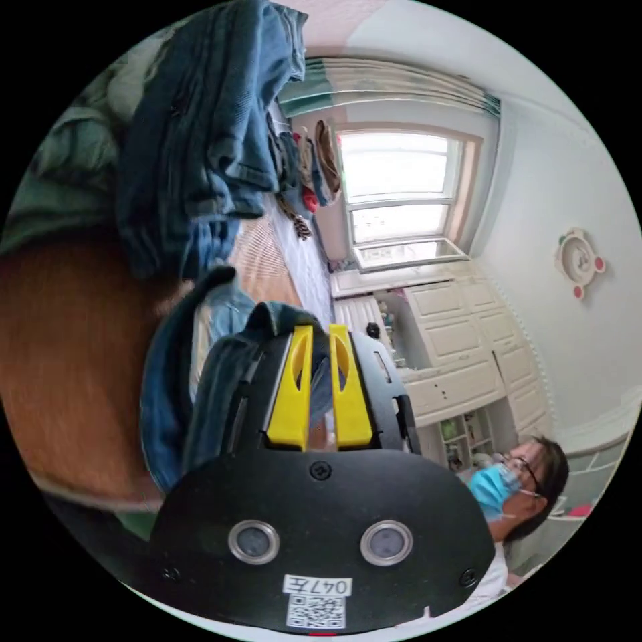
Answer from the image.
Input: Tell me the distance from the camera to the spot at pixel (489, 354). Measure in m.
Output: 2.35 metres.
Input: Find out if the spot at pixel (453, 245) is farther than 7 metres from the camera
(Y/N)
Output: N.
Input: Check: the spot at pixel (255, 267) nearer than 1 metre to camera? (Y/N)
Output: Y.
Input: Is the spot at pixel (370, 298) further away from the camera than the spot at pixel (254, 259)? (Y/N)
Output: Y.
